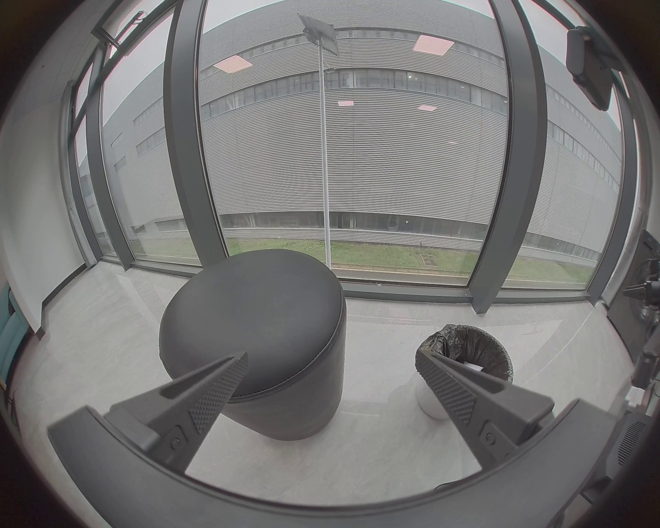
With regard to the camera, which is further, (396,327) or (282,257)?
(396,327)

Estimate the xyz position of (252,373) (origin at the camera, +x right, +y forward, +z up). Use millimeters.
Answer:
(-83, 165, -115)

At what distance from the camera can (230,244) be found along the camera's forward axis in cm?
96.1

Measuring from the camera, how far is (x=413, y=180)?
0.653m

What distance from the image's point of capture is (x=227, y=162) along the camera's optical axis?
71.2cm

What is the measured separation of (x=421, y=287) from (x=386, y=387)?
544mm

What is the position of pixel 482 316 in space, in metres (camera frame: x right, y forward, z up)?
(0.769, 0.718, -0.260)

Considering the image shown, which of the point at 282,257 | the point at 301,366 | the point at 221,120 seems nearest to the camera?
the point at 301,366

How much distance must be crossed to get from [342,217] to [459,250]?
1.951 ft

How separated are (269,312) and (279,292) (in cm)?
4.0

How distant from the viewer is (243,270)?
1.033 ft

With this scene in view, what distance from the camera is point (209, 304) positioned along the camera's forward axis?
0.242 meters

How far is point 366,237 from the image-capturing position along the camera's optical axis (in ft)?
2.688

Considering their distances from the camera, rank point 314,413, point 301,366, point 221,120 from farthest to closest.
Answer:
point 221,120
point 314,413
point 301,366

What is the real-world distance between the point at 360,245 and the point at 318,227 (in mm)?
220

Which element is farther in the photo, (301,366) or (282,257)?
(282,257)

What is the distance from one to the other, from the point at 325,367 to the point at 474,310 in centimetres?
93.7

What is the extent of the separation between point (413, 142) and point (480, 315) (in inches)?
34.20

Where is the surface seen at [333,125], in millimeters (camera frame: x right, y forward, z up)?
(11, 590, 546)

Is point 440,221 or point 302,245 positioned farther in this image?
point 302,245

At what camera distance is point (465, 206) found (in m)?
0.655

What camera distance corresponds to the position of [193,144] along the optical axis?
2.009 feet

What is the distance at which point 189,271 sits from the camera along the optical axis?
104.8 centimetres
